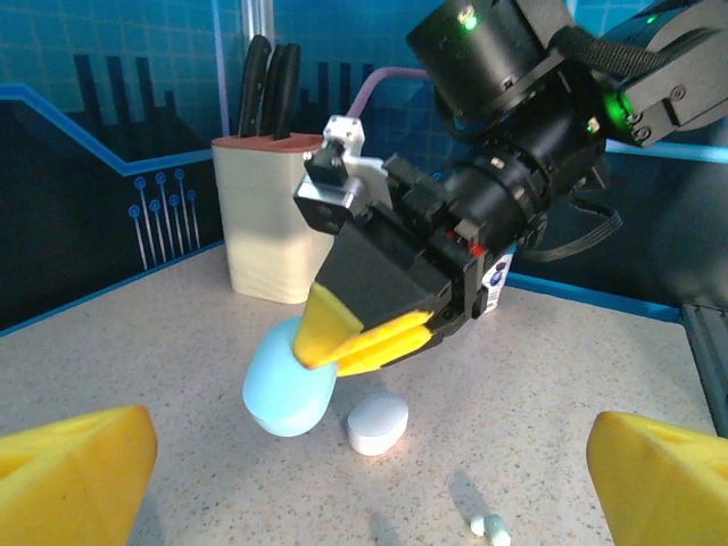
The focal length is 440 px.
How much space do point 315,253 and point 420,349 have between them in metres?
0.359

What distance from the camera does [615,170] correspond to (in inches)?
23.95

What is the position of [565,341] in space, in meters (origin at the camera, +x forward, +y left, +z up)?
(0.523, -0.240, -0.082)

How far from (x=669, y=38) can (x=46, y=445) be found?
0.883ft

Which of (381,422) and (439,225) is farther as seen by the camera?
(381,422)

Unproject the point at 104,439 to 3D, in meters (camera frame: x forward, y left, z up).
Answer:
(0.077, 0.046, -0.029)

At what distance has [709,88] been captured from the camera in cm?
19.8

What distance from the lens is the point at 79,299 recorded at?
596 mm

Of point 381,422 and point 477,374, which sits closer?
point 381,422

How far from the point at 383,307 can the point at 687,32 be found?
0.187 m

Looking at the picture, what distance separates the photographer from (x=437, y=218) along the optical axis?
0.656 ft

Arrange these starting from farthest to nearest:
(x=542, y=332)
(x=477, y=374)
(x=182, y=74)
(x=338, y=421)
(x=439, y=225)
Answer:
(x=182, y=74), (x=542, y=332), (x=477, y=374), (x=338, y=421), (x=439, y=225)

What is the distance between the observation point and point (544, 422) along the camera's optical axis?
39.9cm

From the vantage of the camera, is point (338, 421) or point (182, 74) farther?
point (182, 74)

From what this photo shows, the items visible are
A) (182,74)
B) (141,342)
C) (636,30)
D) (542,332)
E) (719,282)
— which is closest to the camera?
(636,30)

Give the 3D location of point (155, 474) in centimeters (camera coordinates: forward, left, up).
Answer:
(33.5, 15.9, -15.5)

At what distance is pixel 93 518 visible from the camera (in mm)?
73

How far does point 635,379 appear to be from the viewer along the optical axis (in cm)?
46.1

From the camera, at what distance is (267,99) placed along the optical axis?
22.50 inches

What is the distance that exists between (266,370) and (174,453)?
204mm

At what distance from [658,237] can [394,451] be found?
1.637ft

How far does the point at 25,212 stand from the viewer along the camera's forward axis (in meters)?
0.528

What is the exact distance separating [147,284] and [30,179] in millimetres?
189
